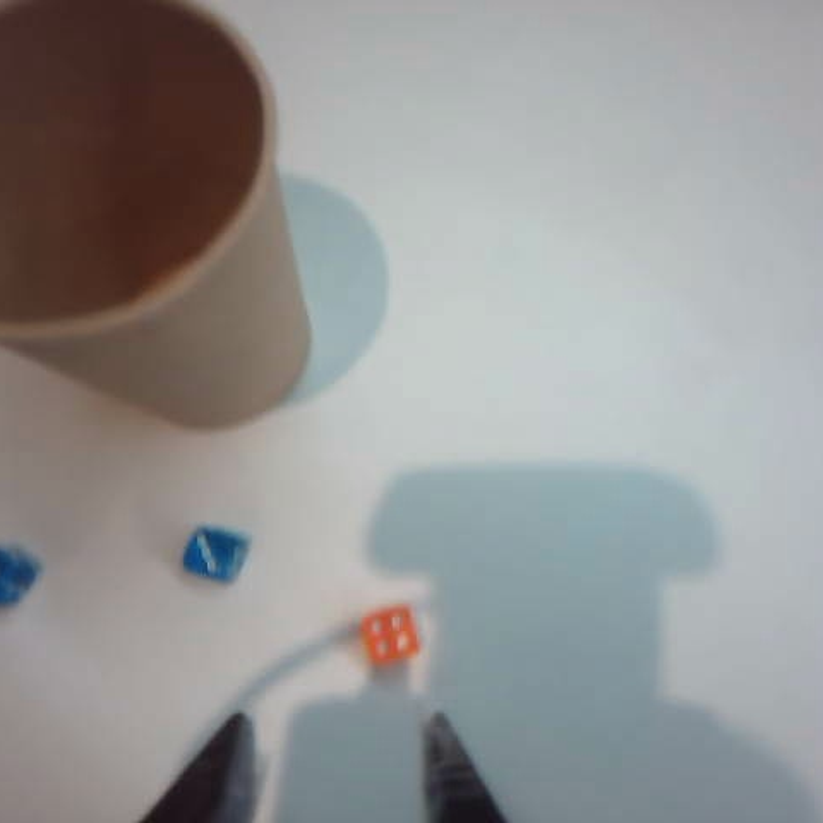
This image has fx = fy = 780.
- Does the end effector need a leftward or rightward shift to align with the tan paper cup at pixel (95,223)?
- Left, that's it.
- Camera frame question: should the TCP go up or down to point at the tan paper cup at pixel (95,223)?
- It has to go up to point at the tan paper cup at pixel (95,223).
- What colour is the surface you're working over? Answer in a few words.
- White or pale grey
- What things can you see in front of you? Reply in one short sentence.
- I can see a cup, three dice and some shadows on a pale surface, with my gripper's fingertips at the bottom.
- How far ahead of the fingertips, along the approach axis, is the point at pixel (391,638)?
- Roughly 0.068 meters.
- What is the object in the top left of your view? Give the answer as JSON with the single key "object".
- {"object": "cup"}
